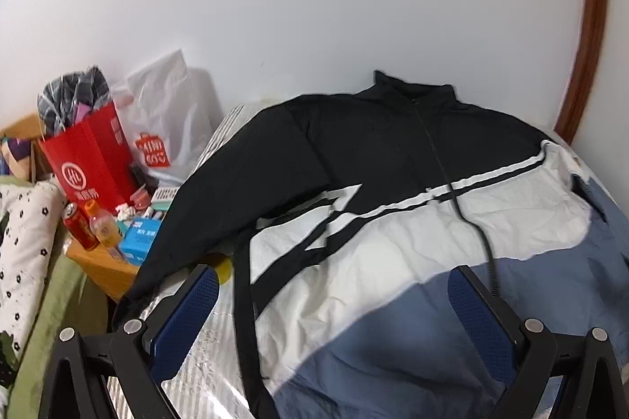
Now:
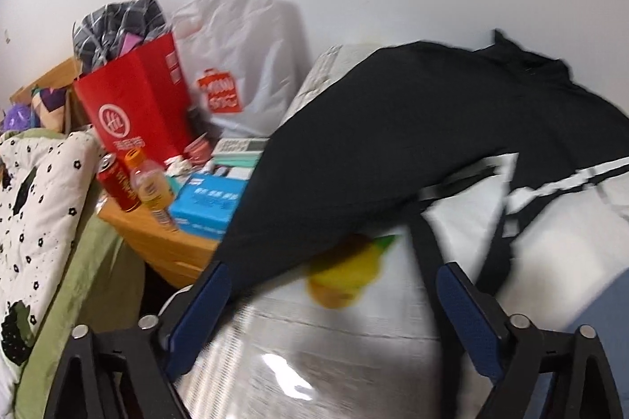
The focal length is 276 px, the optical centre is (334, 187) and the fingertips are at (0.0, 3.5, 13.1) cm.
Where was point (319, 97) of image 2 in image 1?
[210, 158]
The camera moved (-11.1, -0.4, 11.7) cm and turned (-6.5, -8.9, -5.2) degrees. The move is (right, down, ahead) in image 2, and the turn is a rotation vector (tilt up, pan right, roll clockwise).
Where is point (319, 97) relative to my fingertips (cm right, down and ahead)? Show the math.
In image 1: (210, 158)
Lens distortion: too large to triangulate
Depth by eye: about 31.5 cm
Right of the camera: about -1.7 cm
Down from the camera: about -10.6 cm
Offset = (right, down, depth) - fingertips = (-1.7, -10.6, 31.5) - (0.0, 3.5, 13.1) = (-1.7, -14.1, 18.4) cm
Between the fingers? no
